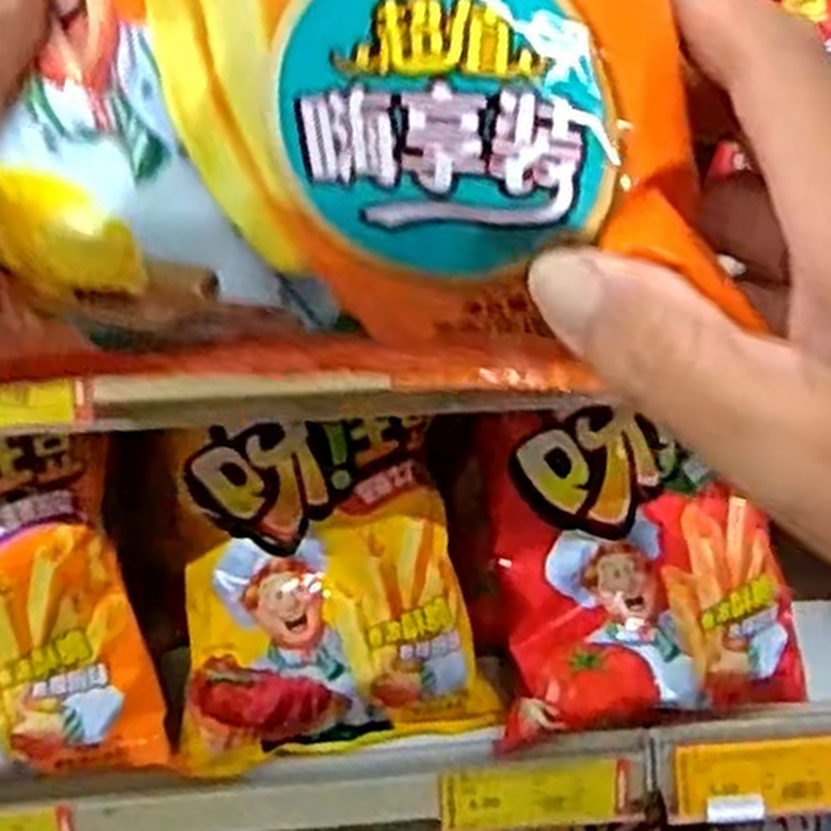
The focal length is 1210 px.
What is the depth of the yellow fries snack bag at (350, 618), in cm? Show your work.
Edge pixels: (328, 421), (328, 750)
Actual size ≈ 16.4 cm
Size in pixels = 750 − 421 = 329 px
Depth = focal length × actual size / size in pixels = 1210 × 16.4 / 329 = 60.3 cm
